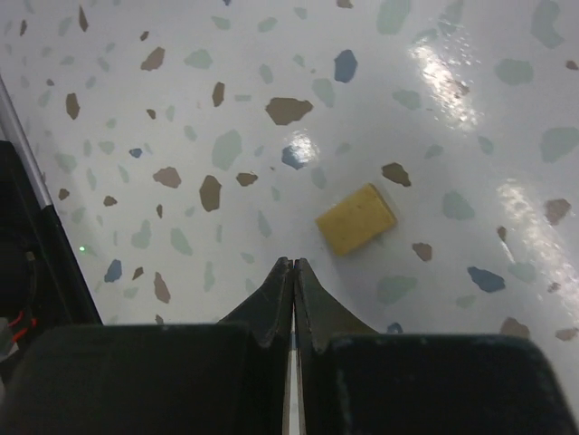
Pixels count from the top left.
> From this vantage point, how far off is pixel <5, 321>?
0.271 m
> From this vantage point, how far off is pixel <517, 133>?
0.149 m
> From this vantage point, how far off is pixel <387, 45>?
0.168 m
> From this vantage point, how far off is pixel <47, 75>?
0.264 m
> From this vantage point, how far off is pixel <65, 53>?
0.255 m
